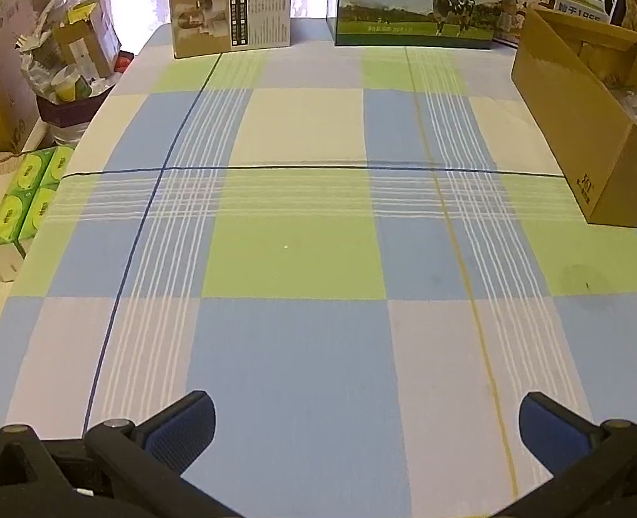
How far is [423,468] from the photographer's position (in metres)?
0.277

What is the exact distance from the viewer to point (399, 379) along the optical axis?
0.322 m

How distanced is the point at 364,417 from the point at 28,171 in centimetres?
82.5

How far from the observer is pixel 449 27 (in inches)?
27.22

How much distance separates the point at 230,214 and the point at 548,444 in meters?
0.373

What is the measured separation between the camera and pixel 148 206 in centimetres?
44.6

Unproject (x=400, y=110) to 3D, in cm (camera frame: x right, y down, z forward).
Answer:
(10.2, -19.1, 57.1)

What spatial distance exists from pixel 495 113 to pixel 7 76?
1.169 meters

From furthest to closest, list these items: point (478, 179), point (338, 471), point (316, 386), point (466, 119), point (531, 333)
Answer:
1. point (466, 119)
2. point (478, 179)
3. point (531, 333)
4. point (316, 386)
5. point (338, 471)

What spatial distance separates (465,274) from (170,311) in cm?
24.8

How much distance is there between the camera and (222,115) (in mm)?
556

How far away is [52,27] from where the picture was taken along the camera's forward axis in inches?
38.10

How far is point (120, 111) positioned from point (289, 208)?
31.1 centimetres

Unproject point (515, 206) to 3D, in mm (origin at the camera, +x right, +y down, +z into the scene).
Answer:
(202, -57, 453)

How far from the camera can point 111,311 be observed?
0.359m

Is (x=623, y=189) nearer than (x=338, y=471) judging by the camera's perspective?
No

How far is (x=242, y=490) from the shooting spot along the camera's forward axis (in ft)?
0.875

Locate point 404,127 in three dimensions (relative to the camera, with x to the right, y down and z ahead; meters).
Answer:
(0.100, -0.159, 0.543)

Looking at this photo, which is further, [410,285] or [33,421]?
[410,285]

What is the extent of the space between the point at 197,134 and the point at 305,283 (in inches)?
10.20

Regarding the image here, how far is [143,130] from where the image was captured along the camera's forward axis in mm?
535

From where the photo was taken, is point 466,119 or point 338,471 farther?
point 466,119

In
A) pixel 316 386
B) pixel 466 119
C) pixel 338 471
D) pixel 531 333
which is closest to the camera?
pixel 338 471
